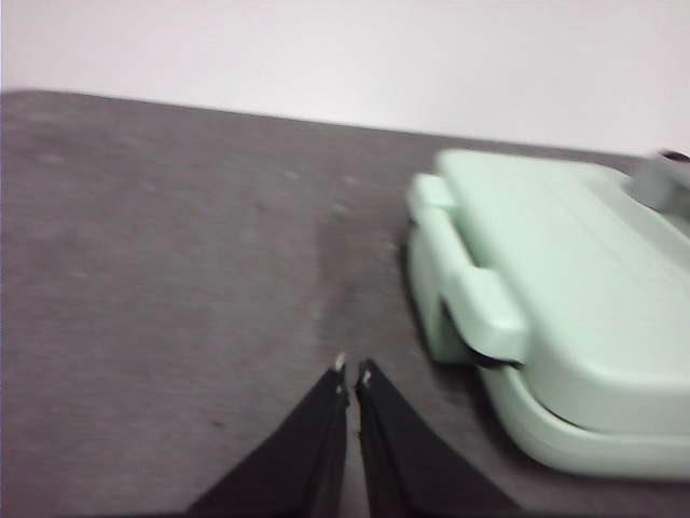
Question: Out of point x=199, y=259 and point x=653, y=63, which one is the farther away?
(a) point x=653, y=63
(b) point x=199, y=259
Answer: (a)

Question: From point x=525, y=419, how far is point x=653, y=63?
(a) 17.1 inches
(b) 41.7 inches
(c) 26.7 inches
Answer: (c)

Question: Estimate depth: point x=201, y=39.
(a) 3.4 inches
(b) 24.7 inches
(c) 6.6 inches
(d) 12.7 inches
Answer: (b)

Question: Depth reading at point x=39, y=332?
(a) 6.5 inches
(b) 11.4 inches
Answer: (b)

Question: Tell me how far into the scene point x=42, y=105 sits, measured from the camera.
(a) 15.9 inches
(b) 23.8 inches
Answer: (b)

Question: What's the camera's distance to point x=541, y=351?
(a) 8.7 inches
(b) 15.6 inches
Answer: (a)

Question: depth from camera for point x=525, y=419
(a) 5.6 inches
(b) 14.4 inches
(c) 9.0 inches
(d) 23.1 inches
Answer: (c)

Question: How far would I have to move to get from point x=39, y=332 to point x=201, y=39 in a straight line?
(a) 18.4 inches
(b) 28.4 inches
(c) 11.9 inches
(d) 44.0 inches
Answer: (a)

